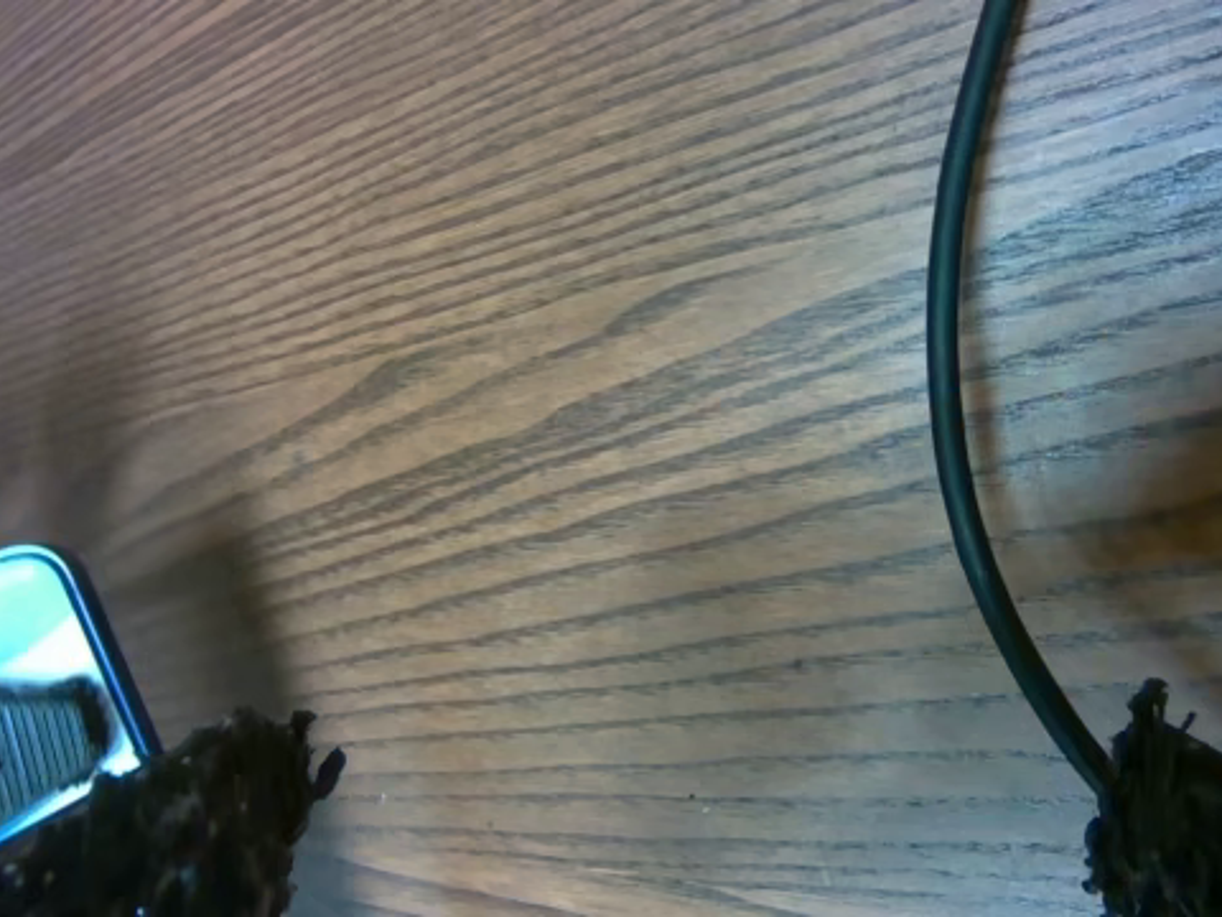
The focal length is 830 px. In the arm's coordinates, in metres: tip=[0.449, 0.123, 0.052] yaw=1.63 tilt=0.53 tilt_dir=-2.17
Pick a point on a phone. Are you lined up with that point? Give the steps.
Phone: at (3, 615)
Where the gripper would land: (853, 615)
Offset right in the image ≈ -0.176 m
Offset up in the image ≈ -0.012 m
Image right, in the arm's axes = (cos(yaw), sin(yaw)) = (cos(1.63), sin(1.63)) = (-0.059, 0.998)
Image up, in the arm's axes = (-sin(yaw), cos(yaw)) = (-0.998, -0.059)
Move = offset right × image right + offset up × image up = -0.176 × (-0.059, 0.998) + (-0.012) × (-0.998, -0.059) = (0.022, -0.175) m
Goal = tip + move = (0.449, 0.123) + (0.022, -0.175) = (0.471, -0.052) m
Distance to move = √(0.022² + (-0.175)²) = 0.176 m
Lined up (within 0.02 m)? 0.176 ≥ 0.02, so no
